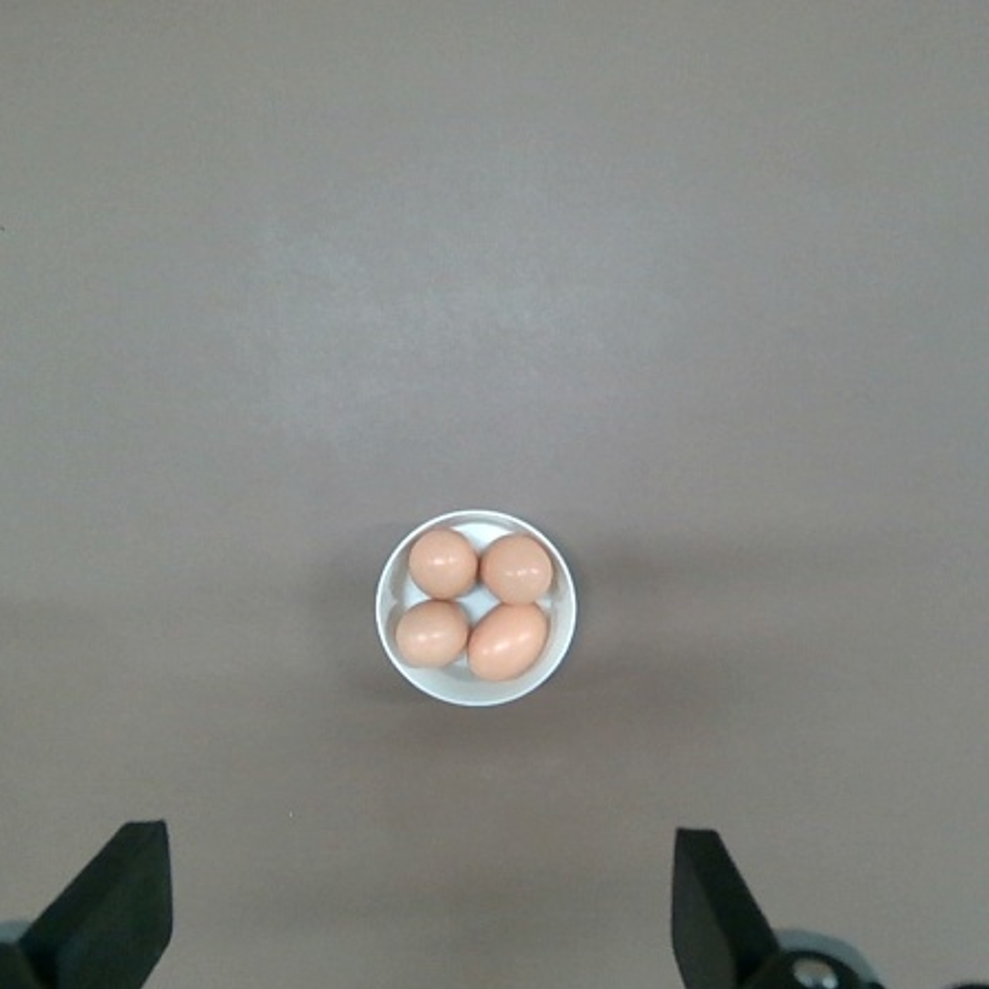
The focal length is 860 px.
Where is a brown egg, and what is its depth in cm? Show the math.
Position in the image: (507, 640)
Opposite edges: (470, 642), (545, 642)
Apparent span = 545 - 470 = 75 px
True span ≈ 4.5 cm
Depth = focal length × true span / apparent span = 860 × 4.5 / 75 = 51.6 cm
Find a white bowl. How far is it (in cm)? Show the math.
Position in the image: (452, 684)
Opposite edges: (377, 609), (576, 609)
Apparent span = 576 - 377 = 199 px
True span ≈ 12.0 cm
Depth = focal length × true span / apparent span = 860 × 12.0 / 199 = 51.9 cm
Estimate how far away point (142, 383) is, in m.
0.538
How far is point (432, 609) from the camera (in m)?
0.511
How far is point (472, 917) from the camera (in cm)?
58.4
